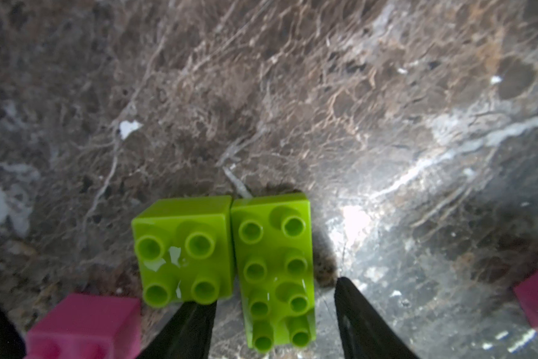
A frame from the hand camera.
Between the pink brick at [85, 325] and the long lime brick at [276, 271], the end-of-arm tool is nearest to the long lime brick.
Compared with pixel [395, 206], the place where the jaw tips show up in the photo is lower.
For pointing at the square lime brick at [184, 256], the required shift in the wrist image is up.
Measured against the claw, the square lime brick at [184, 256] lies left.
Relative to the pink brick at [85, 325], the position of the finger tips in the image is higher.
